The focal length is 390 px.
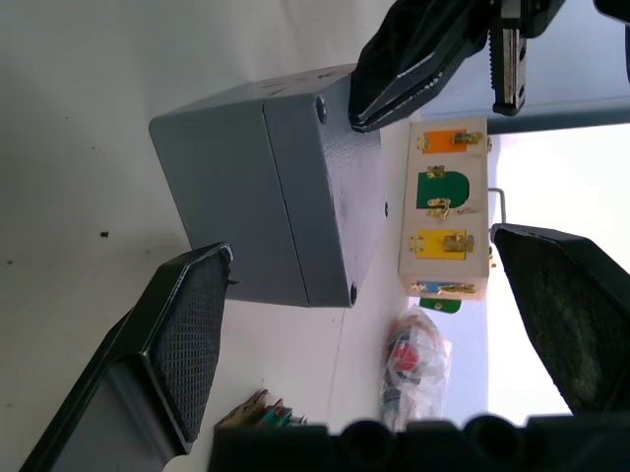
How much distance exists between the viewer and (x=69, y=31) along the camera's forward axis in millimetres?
88

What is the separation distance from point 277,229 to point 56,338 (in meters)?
0.061

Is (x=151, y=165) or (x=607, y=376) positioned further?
(x=151, y=165)

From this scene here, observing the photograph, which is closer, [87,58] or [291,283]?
[87,58]

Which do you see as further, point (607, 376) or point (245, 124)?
point (245, 124)

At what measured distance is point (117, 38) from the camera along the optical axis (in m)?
0.101

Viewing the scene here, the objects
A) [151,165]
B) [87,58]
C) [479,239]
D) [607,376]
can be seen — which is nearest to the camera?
[607,376]

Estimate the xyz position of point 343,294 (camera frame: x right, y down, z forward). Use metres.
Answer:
(0.008, 0.020, 0.124)

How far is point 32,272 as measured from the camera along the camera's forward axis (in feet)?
0.263

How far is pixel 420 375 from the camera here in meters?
0.449

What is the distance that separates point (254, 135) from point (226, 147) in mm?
10

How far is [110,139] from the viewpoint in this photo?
0.324 feet

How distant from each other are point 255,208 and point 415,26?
0.257ft

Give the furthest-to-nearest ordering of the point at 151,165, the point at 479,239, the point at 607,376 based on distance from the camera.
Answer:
1. the point at 479,239
2. the point at 151,165
3. the point at 607,376

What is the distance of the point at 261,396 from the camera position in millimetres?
174

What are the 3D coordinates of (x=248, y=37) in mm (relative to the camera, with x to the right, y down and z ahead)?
(-29, -82, 161)

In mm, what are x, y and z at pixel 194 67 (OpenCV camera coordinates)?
(-41, -56, 129)

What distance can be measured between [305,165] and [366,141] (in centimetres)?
4.8

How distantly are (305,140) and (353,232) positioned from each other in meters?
0.037

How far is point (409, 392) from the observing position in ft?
1.456

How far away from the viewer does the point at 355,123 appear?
12.8cm

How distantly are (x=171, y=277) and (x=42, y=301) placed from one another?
33mm

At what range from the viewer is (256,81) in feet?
0.554
